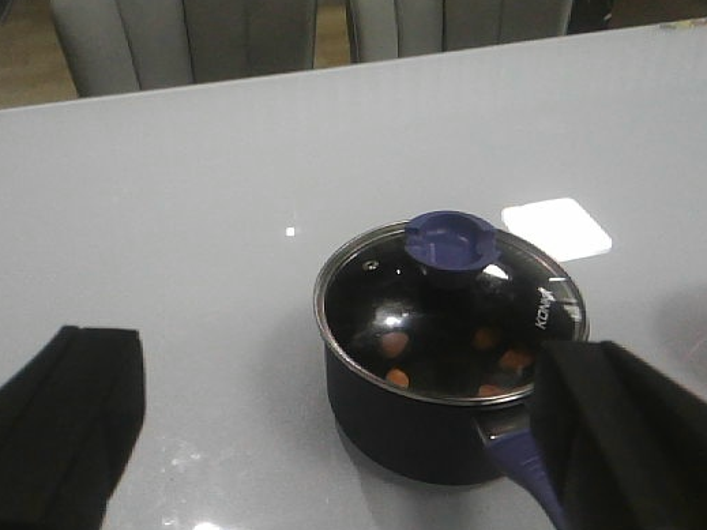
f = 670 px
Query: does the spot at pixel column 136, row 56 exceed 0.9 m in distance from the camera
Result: Yep.
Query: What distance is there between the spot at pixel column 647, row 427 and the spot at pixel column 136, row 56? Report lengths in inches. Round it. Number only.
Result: 53
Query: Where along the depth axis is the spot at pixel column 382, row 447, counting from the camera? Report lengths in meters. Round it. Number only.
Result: 0.42
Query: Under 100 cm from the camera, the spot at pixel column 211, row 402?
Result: Yep.
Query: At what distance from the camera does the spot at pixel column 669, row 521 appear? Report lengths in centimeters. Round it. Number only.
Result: 8
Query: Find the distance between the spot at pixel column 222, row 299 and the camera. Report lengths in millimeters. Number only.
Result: 567
